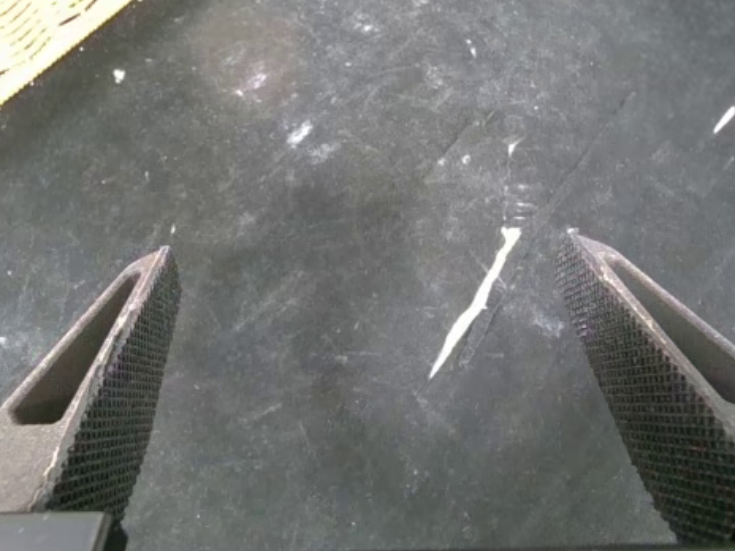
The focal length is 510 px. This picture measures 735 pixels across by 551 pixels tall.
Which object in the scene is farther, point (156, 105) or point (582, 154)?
point (582, 154)

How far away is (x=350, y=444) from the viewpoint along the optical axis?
21.4 cm

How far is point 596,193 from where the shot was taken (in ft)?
0.87

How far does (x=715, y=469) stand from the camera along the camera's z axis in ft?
0.25

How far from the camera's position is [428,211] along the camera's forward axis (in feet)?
0.81

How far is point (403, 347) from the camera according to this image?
0.23 m

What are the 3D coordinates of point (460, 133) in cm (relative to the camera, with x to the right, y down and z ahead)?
(4.5, -7.0, 25.8)

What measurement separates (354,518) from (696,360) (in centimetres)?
15.7

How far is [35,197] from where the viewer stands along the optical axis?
212mm

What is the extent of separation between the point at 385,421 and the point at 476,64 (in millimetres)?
186

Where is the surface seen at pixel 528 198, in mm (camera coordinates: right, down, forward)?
(78, -38, 257)

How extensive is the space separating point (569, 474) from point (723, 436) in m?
0.17

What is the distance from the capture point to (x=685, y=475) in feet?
0.28

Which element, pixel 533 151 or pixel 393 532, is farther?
pixel 533 151

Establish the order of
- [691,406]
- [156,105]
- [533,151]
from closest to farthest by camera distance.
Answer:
[691,406] → [156,105] → [533,151]

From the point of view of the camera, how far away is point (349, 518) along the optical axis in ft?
0.68

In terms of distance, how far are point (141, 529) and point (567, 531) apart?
0.578 feet

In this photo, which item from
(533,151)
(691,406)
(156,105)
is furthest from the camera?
(533,151)

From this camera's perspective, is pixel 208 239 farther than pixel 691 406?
Yes

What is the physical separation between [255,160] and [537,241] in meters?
0.14

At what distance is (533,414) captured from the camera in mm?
233

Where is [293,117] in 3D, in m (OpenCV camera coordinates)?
(-0.036, -0.076, 0.243)

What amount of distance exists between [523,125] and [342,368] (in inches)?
6.04
